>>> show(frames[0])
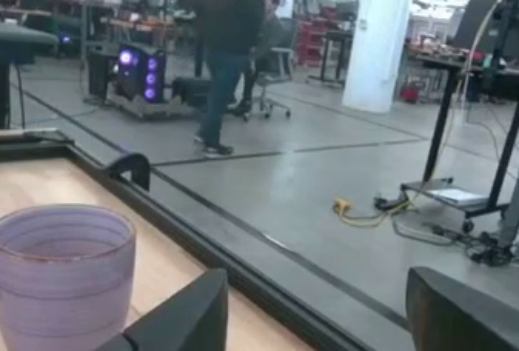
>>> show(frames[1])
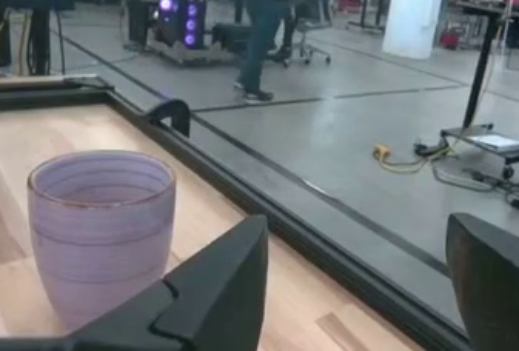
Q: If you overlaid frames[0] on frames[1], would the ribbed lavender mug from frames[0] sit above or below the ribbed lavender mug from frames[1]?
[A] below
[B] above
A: A
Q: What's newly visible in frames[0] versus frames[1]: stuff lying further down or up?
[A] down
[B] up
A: B
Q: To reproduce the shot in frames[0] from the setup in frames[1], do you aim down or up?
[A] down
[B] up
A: B
